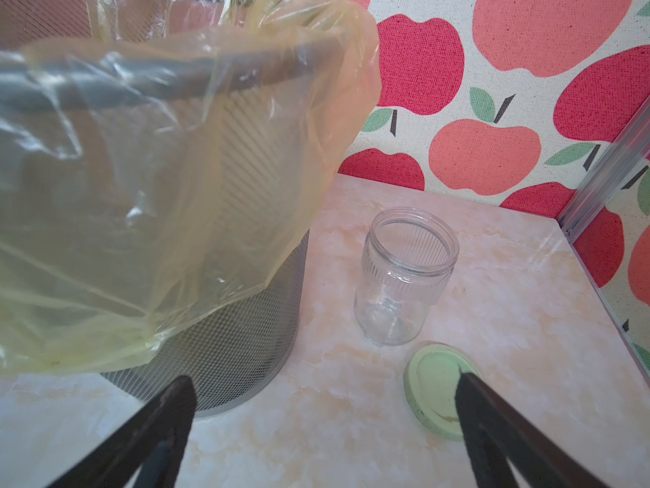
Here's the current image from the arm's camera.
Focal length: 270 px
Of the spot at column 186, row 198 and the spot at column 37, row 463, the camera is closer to the spot at column 186, row 198.
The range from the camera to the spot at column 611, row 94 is 423 mm.
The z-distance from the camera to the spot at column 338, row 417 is 259 mm.
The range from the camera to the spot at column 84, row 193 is 66 mm.
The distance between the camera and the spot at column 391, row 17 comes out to 424 mm.
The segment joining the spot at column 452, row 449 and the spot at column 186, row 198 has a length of 293 mm.
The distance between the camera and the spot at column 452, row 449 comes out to 249 mm.
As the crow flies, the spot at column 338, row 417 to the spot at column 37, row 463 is 244 mm.
